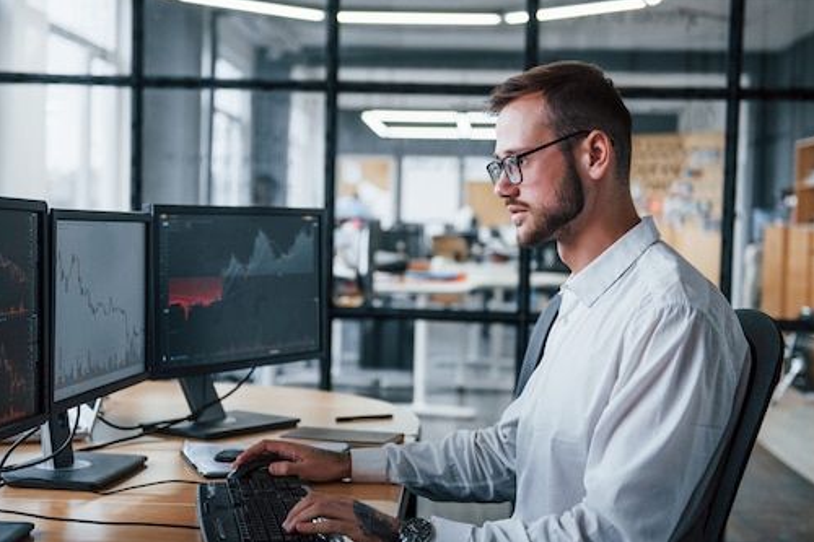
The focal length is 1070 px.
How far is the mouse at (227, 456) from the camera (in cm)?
207.2
